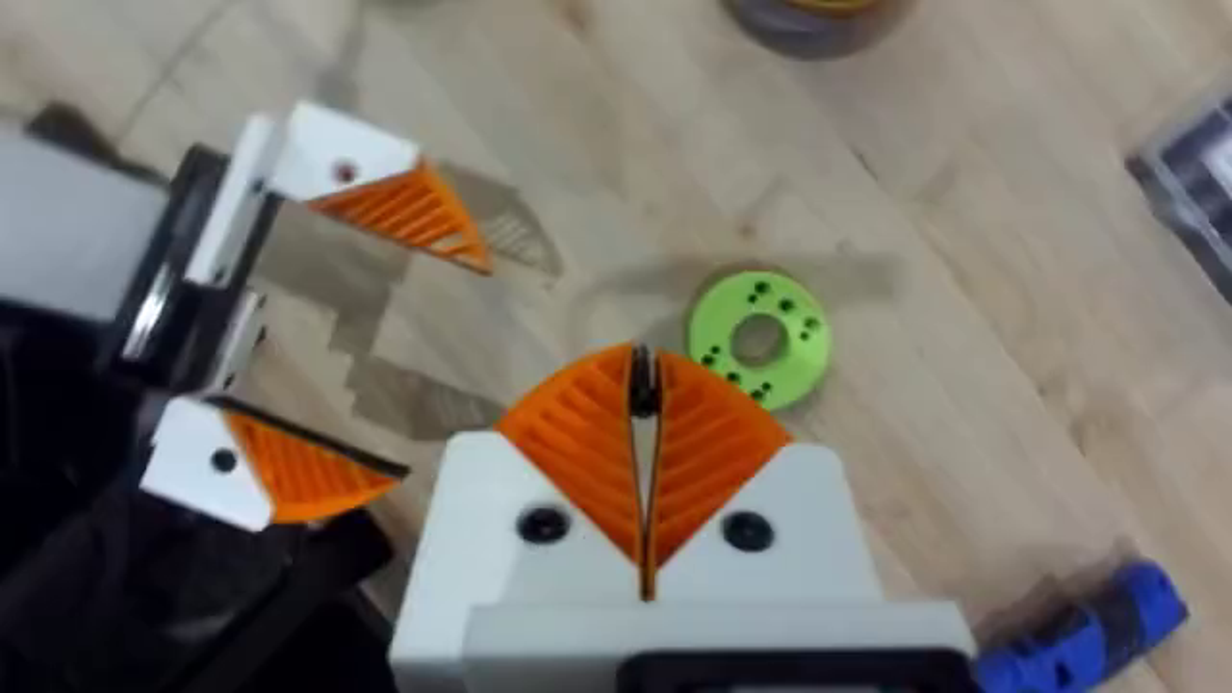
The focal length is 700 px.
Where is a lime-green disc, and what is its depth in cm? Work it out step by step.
Position in the image: (745, 295)
Endpoints: (705, 293), (823, 373)
Size in the image = sqrt((823 - 705)^2 + (373 - 293)^2) = 143 px
Actual size ≈ 9.0 cm
Distance from the camera = focal length * actual size / size in the image = 700 * 9.0 / 143 = 44.1 cm
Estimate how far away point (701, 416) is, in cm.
15.8
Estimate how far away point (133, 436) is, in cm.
29.0
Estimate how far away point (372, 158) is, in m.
0.292
